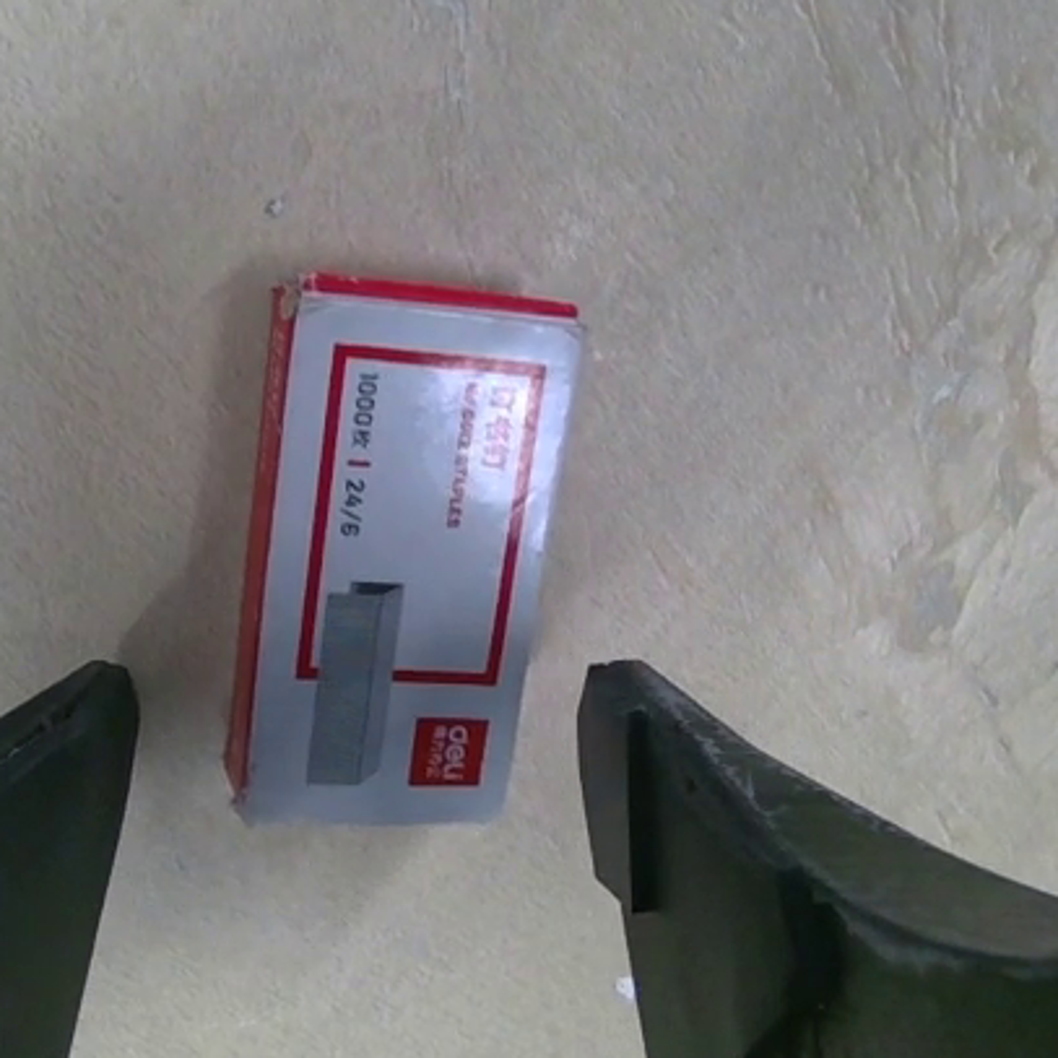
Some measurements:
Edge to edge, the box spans 0.04 m.
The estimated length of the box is 0.07 m.
